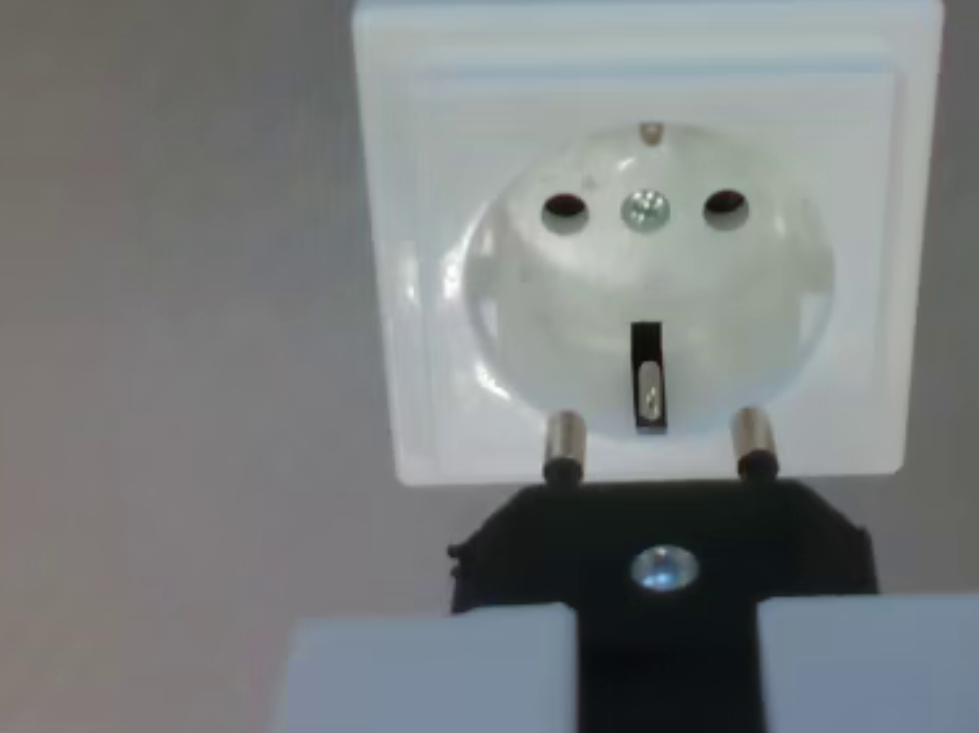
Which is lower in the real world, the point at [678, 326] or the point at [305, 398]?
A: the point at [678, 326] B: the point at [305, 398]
B
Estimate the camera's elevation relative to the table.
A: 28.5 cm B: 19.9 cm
B
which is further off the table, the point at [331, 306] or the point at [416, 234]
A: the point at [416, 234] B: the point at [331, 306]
A
